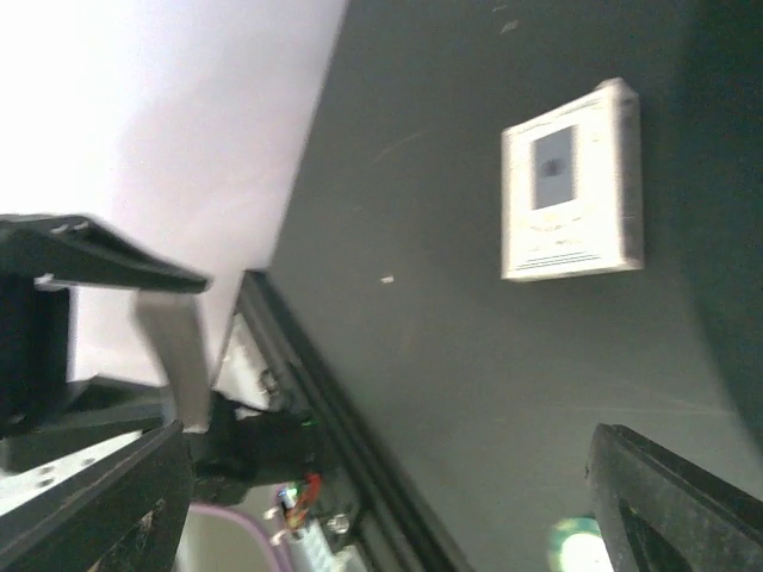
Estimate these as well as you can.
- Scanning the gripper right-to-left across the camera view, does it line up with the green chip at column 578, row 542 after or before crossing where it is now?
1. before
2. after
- 1. before
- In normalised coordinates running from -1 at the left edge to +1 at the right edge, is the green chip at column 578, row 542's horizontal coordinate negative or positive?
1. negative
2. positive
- 2. positive
